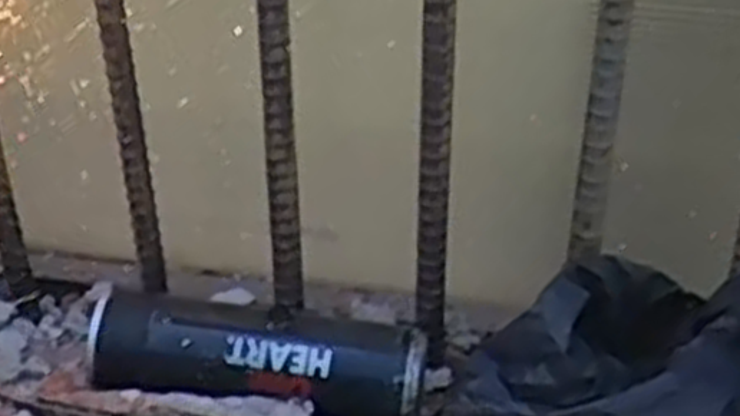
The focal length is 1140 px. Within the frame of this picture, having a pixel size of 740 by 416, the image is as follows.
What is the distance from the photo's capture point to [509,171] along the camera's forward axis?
848 millimetres

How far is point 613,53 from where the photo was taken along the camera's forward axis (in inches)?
26.86

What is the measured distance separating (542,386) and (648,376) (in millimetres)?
68

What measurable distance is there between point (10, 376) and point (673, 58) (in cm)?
49.5

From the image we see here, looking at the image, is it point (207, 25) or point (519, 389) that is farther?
point (207, 25)

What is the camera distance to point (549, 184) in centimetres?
82.9

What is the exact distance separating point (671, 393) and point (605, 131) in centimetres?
16.8

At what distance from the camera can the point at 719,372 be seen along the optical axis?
71.7cm

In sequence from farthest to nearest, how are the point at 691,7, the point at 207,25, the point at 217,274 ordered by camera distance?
the point at 217,274
the point at 207,25
the point at 691,7

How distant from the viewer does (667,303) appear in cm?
76.2

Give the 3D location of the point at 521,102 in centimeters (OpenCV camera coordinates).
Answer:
(10.9, -7.6, 81.6)

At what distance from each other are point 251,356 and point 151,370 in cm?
6.7

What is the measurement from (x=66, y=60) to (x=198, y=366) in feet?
0.827

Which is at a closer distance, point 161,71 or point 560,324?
point 560,324

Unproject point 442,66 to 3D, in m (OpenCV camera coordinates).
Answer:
(0.045, -0.087, 0.704)

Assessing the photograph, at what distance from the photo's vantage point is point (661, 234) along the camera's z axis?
759mm

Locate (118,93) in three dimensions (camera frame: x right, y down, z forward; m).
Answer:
(-0.166, -0.075, 0.755)

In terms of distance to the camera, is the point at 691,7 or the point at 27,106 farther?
the point at 27,106

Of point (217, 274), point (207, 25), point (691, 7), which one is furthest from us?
point (217, 274)

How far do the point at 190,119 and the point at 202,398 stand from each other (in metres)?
0.218

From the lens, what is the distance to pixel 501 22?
789 millimetres

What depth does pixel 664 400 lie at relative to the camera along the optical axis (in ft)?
2.300

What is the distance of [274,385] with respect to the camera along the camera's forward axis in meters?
0.742
